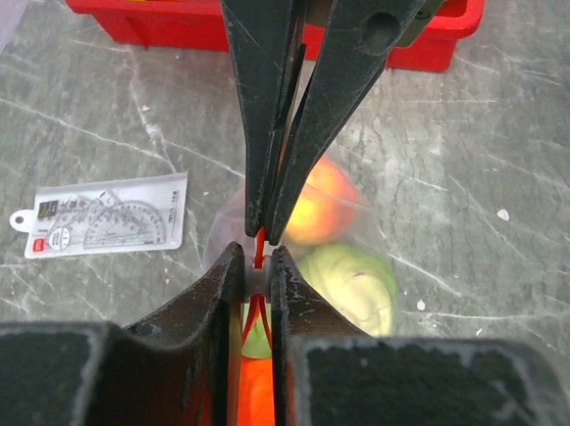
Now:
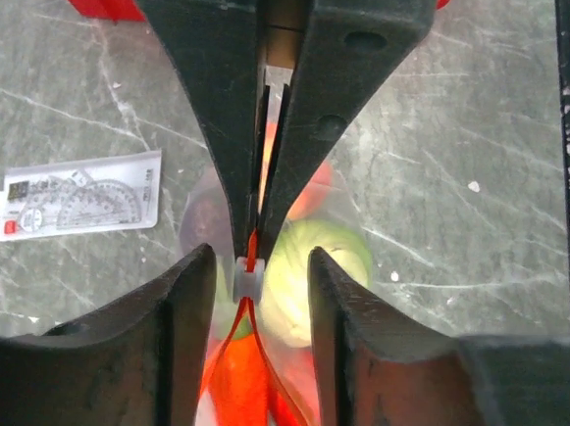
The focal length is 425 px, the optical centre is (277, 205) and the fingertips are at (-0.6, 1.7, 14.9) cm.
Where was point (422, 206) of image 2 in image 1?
[449, 233]
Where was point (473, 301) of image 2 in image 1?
[503, 333]
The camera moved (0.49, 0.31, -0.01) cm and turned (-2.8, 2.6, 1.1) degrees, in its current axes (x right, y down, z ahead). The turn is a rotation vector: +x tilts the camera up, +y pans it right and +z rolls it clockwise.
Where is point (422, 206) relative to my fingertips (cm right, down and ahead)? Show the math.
Same point in image 1: (449, 233)
Lens distortion: small
With the camera's turn undone = (449, 233) rotated by (2.8, -2.6, -1.1) degrees = (427, 209)
Shift in x = 427 - 422 = 5 px, too small to triangulate
Estimated depth ≈ 37.0 cm
Right of the camera = (x - centre x) × depth / focal length = (422 - 277) × 37.0 / 425 = 12.6 cm
Down from the camera = (y - centre y) × depth / focal length = (206 - 205) × 37.0 / 425 = 0.1 cm
Offset = (right, down, depth) - fingertips = (12.6, 0.1, 37.0) - (-0.6, 1.7, 14.9) = (13.2, -1.6, 22.1) cm
Between the fingers? no
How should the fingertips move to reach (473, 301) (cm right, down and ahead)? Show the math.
Same point in image 1: (503, 333)
Lens distortion: small
With the camera's turn undone = (503, 333) rotated by (2.8, -2.6, -1.1) degrees = (478, 304)
Shift in x = 478 - 473 = 5 px, too small to triangulate
Estimated depth ≈ 33.7 cm
Right of the camera ≈ 15.7 cm
Down from the camera ≈ 7.7 cm
Offset = (right, down, depth) - fingertips = (15.7, 7.7, 33.7) - (-0.6, 1.7, 14.9) = (16.3, 6.0, 18.8) cm
Between the fingers? no
